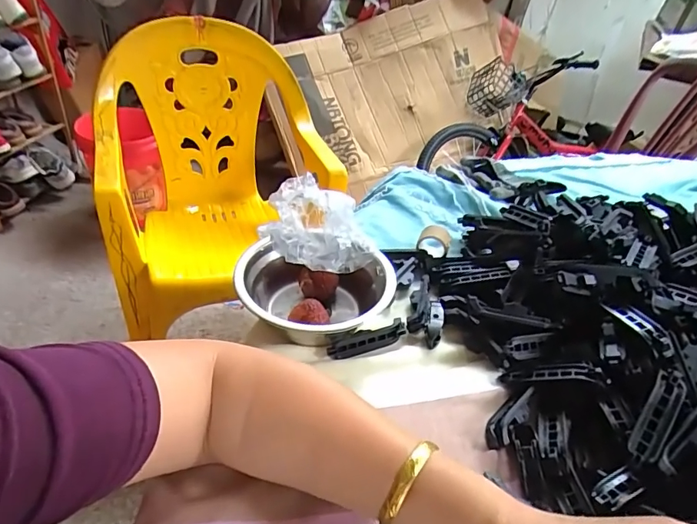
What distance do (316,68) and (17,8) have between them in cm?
123.5

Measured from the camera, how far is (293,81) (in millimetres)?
1357

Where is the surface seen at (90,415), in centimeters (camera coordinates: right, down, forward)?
(-12.8, 7.5, 22.4)

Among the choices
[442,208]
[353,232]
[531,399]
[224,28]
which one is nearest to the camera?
[531,399]

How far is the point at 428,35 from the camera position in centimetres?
221.2

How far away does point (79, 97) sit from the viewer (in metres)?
2.18

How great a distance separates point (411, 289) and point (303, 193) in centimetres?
14.4

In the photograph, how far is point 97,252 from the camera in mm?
1847

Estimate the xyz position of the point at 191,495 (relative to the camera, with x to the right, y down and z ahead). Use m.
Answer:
(-0.102, 0.151, 0.295)

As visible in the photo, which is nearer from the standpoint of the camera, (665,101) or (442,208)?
(442,208)

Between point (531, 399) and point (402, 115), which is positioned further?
point (402, 115)

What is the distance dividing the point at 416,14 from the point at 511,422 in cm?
219.0

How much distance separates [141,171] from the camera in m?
1.86

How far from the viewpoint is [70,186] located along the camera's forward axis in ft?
7.01

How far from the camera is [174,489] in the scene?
11.84 inches

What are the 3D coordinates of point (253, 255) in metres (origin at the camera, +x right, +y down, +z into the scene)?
(-0.088, -0.006, 0.427)

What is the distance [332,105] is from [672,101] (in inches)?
48.71

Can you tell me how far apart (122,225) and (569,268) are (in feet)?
2.99

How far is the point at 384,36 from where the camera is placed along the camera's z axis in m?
2.21

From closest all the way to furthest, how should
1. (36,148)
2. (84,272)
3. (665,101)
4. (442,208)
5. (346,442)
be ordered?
(346,442), (442,208), (665,101), (84,272), (36,148)

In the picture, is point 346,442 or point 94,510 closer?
point 346,442

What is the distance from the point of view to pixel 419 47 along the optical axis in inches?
83.91

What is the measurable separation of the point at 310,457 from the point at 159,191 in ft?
6.32
